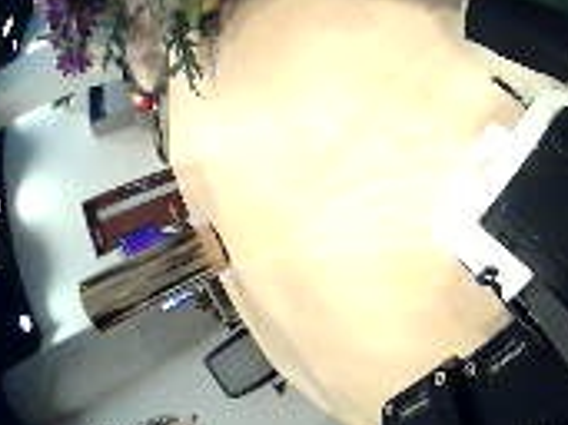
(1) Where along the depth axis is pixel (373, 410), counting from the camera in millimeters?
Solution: 232 mm
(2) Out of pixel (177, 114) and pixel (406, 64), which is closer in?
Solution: pixel (406, 64)
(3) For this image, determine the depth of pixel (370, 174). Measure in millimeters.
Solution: 106 mm
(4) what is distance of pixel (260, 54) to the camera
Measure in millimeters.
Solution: 150 mm
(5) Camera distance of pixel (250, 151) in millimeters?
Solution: 212 mm
